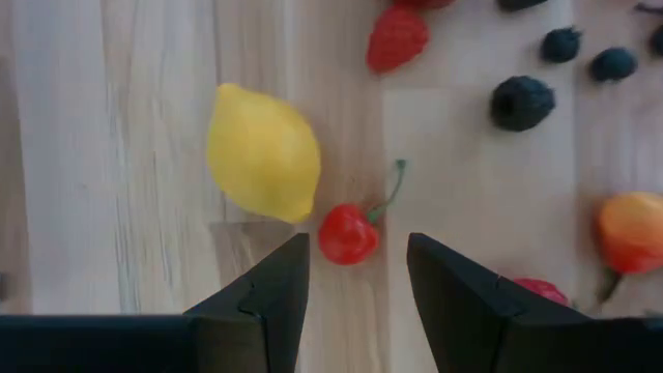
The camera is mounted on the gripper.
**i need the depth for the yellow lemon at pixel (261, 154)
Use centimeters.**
11.8 centimeters

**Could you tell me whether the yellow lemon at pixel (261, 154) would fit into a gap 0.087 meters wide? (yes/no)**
Yes

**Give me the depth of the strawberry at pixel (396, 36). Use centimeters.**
13.6 centimeters

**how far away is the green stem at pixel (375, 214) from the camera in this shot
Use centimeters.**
15.4 centimeters

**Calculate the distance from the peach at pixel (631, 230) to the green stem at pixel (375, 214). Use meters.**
0.100 meters

